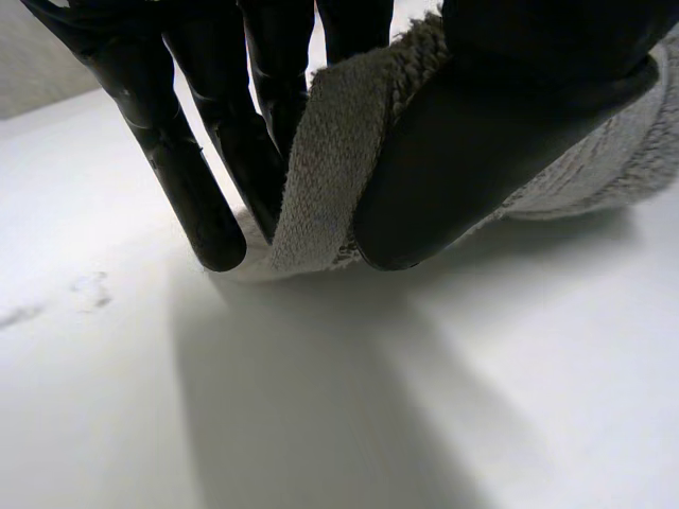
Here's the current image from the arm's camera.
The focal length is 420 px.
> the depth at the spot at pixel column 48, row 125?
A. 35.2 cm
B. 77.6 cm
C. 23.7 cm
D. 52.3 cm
D
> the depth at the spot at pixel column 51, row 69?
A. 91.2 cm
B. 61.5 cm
B
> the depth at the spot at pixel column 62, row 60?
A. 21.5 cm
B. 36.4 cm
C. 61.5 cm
C
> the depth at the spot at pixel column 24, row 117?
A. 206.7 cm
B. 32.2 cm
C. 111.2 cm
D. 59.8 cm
D
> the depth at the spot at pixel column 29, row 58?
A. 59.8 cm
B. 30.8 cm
A
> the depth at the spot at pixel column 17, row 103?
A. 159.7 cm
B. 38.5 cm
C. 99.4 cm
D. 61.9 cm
D
